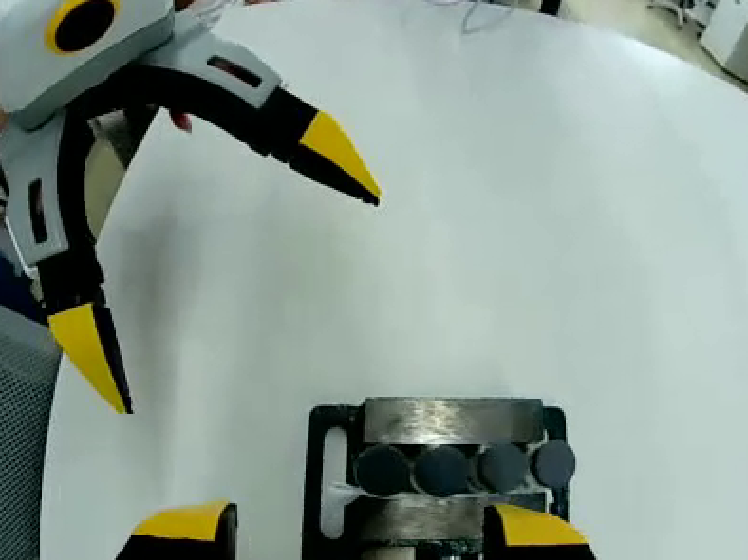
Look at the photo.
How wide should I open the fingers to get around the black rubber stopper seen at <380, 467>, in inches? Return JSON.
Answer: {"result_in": 0.8}
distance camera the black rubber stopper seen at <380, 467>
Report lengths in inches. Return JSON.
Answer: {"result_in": 5.6}
